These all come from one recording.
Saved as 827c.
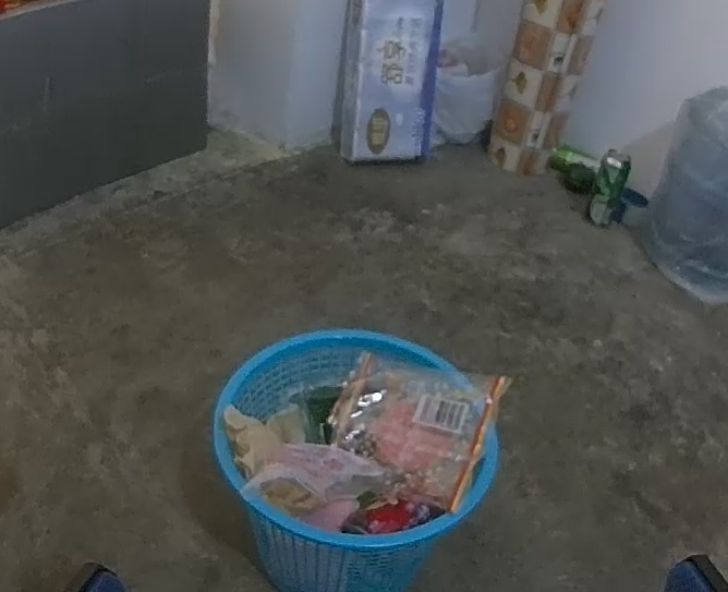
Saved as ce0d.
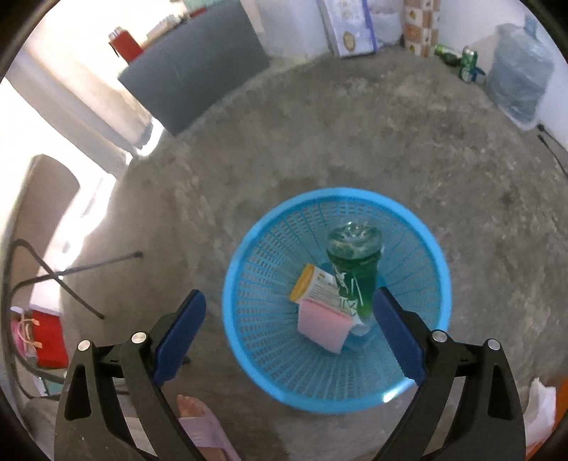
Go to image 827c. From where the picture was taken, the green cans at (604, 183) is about 1.29m away.
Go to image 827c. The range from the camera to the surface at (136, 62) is 1.14m.
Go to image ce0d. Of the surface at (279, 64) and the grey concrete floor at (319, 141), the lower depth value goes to the grey concrete floor at (319, 141).
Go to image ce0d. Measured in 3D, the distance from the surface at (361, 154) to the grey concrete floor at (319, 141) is 0.12m.
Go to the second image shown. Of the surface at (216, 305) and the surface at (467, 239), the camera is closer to the surface at (467, 239).
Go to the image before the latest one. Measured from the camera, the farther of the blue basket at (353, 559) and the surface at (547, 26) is the surface at (547, 26).
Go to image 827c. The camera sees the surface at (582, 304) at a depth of 1.10m.
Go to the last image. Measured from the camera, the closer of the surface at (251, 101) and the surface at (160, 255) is the surface at (160, 255).
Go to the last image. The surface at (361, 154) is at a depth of 0.48m.
